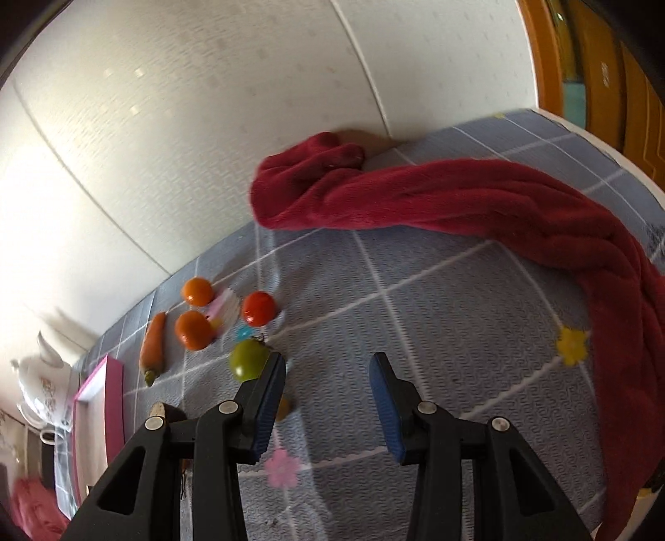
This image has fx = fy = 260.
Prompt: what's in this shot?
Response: A gripper's two black jaws are over a grey cloth with white lines, with small toy-like produce, a long bunched-up fabric, a pink-edged box and a white pot around them.

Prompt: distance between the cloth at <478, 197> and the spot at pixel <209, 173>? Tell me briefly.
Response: roughly 295mm

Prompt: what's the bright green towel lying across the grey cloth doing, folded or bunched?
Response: It's dark red, not green, and it's bunched up.

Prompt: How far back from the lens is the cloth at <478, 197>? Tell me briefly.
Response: Approximately 148mm.

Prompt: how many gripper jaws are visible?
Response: two

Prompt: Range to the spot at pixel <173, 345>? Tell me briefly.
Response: Estimated at 257mm.

